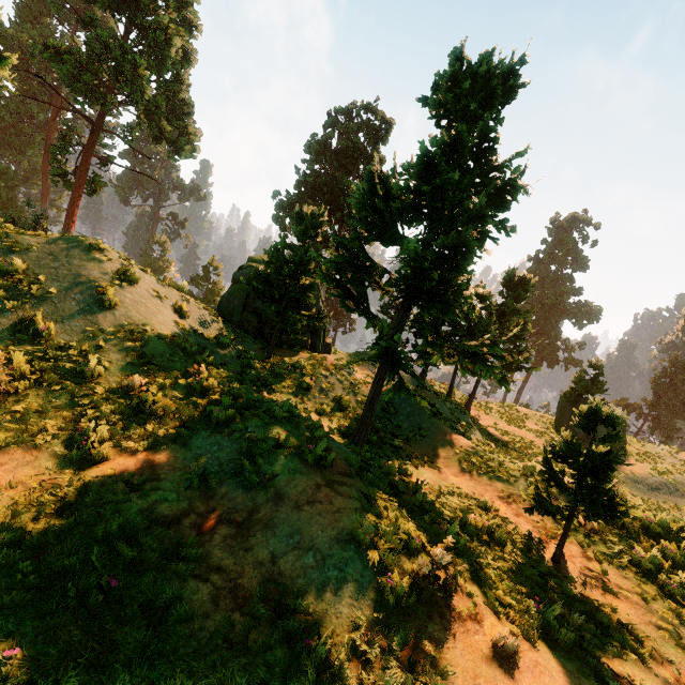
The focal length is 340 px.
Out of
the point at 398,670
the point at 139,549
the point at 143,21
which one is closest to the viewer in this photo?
the point at 398,670

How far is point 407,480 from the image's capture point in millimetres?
8758

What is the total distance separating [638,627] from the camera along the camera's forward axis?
6.07 meters

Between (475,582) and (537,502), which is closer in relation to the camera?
(475,582)

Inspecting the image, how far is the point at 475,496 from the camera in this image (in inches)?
374

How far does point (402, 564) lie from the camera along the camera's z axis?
5.17 m

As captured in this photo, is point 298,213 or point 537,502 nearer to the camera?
point 537,502

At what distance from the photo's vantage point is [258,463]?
6395 mm

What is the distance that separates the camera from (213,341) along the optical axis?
12.3m

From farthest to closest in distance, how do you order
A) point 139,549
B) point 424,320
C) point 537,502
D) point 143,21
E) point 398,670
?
point 143,21, point 424,320, point 537,502, point 139,549, point 398,670

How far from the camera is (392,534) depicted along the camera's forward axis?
17.7 ft

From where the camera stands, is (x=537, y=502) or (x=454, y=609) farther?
(x=537, y=502)

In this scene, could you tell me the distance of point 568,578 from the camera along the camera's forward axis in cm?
696

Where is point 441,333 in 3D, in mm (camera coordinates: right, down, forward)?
(4158, -382, 14383)

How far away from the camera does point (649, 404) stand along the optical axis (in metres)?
51.9

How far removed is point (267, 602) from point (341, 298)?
735 cm

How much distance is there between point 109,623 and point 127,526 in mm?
1472

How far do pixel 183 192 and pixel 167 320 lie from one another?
264ft

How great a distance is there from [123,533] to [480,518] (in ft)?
24.8

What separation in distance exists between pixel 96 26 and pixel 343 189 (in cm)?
1975

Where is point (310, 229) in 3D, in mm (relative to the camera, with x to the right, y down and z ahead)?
(-1198, -4283, 12992)

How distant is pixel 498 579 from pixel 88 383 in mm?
8783

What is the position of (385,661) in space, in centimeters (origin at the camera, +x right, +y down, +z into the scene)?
(51, 374, 401)
